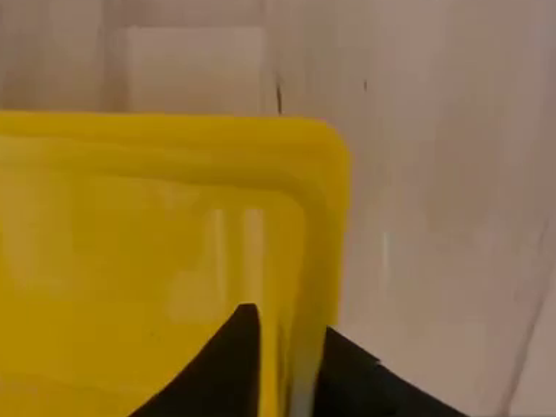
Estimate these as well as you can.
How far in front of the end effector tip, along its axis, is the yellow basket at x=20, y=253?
Something like 51 millimetres.
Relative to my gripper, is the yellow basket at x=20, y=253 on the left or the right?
Left, no doubt.
